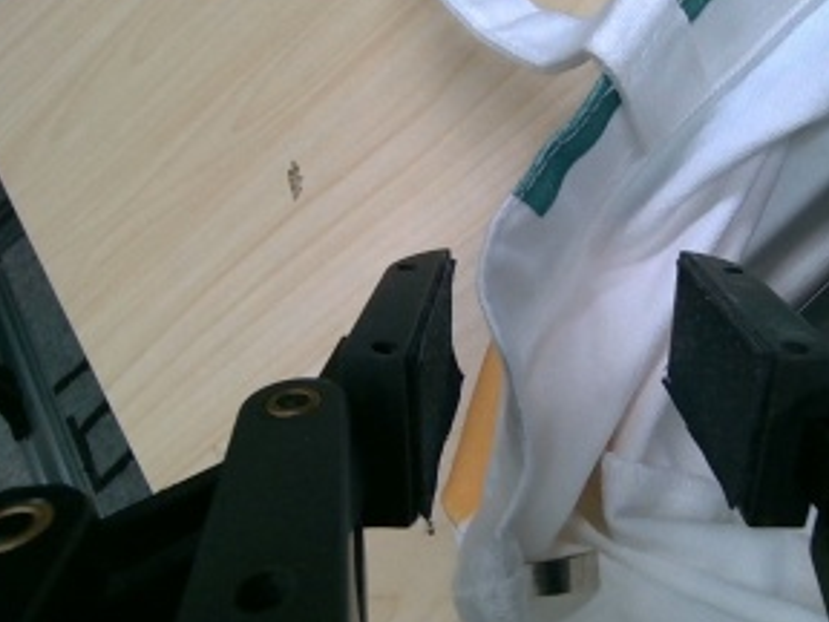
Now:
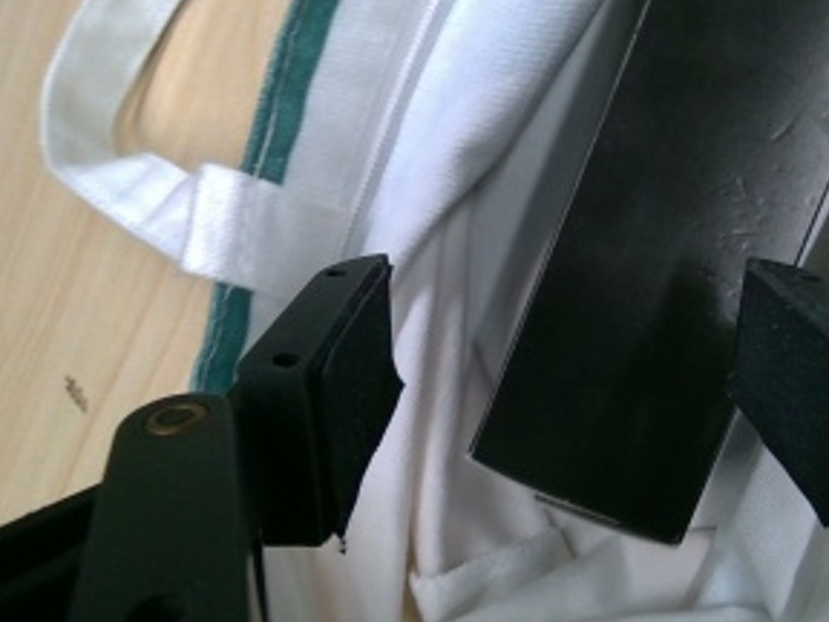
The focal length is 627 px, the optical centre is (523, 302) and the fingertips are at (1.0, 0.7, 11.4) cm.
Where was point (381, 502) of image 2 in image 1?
[615, 373]
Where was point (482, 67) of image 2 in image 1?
out of view
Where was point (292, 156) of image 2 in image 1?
[709, 4]
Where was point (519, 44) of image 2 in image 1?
out of view
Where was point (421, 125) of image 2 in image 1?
[816, 39]
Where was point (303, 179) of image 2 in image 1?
[703, 31]
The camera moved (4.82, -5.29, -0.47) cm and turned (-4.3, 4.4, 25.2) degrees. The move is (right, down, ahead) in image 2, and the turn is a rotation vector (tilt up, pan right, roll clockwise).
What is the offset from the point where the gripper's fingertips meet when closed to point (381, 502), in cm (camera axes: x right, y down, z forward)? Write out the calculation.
In image 1: (615, 373)
Lens distortion: small
With the camera's turn undone = (615, 373) rotated by (4.3, -4.4, -25.2) degrees = (579, 292)
Disparity in y = 292 - 502 = -210 px
Pixels from centre = 292 - 302 = -10 px
Depth = (focal length * move down - pixels from centre * move ahead) / disparity = (627 * (-5.29) - (-10) * (-0.47)) / (-210) = (-3316.83 - 4.7) / (-210) = -3321.53 / (-210) = 15.8 cm
Right of the camera = (x - centre x) * depth / focal length = (381 - 523) * 15.8 / 627 = -3.6 cm
Down from the camera = (y - centre y) * depth / focal length = (502 - 302) * 15.8 / 627 = 5.0 cm
Offset = (right, down, depth) - fingertips = (-3.6, 5.0, 15.8) - (1.0, 0.7, 11.4) = (-4.6, 4.3, 4.4) cm
Between the fingers? no
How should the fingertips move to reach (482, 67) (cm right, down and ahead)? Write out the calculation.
In image 1: out of view, so can't triangulate
Estimated depth ≈ 14.9 cm
Right of the camera = (x - centre x) * depth / focal length = (482 - 523) * 14.9 / 627 = -1.0 cm
Down from the camera = (y - centre y) * depth / focal length = (67 - 302) * 14.9 / 627 = -5.6 cm
Offset = (right, down, depth) - fingertips = (-1.0, -5.6, 14.9) - (1.0, 0.7, 11.4) = (-2.0, -6.3, 3.5) cm
Between the fingers? no
